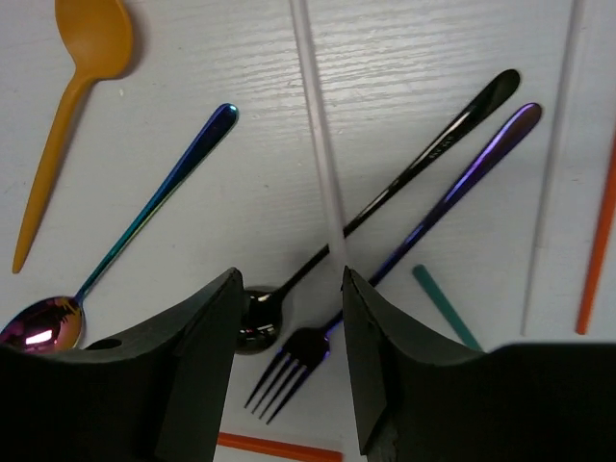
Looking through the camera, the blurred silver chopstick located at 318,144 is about 0.189 m away.
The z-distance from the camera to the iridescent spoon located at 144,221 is 0.213 m.
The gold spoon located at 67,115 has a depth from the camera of 0.197 m.
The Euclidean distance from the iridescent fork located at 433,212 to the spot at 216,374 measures 0.133 m.
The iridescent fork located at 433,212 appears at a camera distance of 0.190 m.
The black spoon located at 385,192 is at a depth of 0.191 m.
